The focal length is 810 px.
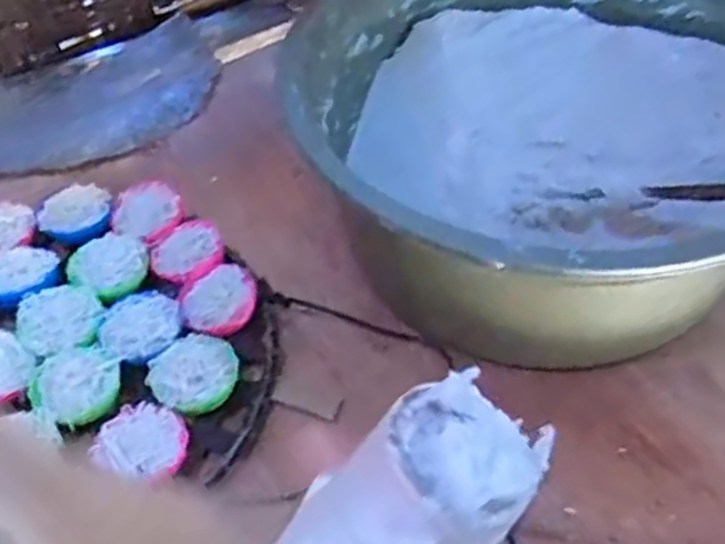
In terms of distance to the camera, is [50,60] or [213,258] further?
[50,60]

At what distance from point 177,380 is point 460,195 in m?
0.262

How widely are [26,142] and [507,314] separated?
1.637 feet

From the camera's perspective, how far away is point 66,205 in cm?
69.0

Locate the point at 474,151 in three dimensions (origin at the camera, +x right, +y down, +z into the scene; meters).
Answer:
(0.091, -0.097, 0.661)

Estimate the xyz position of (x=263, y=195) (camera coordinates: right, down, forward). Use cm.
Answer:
(-9.2, -7.1, 76.4)

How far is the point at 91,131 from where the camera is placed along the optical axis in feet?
2.663

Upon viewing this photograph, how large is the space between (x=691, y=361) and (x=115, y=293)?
1.464 ft

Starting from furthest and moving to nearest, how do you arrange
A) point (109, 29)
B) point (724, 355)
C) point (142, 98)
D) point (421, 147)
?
point (109, 29) → point (142, 98) → point (421, 147) → point (724, 355)

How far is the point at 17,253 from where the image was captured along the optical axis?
0.652m

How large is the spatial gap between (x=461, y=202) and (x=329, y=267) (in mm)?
134

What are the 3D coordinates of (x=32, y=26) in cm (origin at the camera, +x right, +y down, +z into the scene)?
(-35.5, -26.3, 90.0)

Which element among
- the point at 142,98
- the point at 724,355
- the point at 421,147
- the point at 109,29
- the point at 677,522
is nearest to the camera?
the point at 677,522

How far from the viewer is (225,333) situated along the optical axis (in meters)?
0.610

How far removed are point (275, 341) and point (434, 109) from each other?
240 mm

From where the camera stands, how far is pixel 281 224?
0.745m

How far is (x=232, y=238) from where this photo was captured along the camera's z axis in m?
0.747

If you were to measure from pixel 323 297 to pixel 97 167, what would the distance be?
0.865 ft

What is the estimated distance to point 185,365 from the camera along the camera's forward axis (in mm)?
569

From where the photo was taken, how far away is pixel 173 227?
678 mm

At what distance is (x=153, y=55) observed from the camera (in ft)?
3.088

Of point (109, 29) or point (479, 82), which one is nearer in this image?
point (479, 82)

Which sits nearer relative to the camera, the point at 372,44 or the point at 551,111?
the point at 551,111
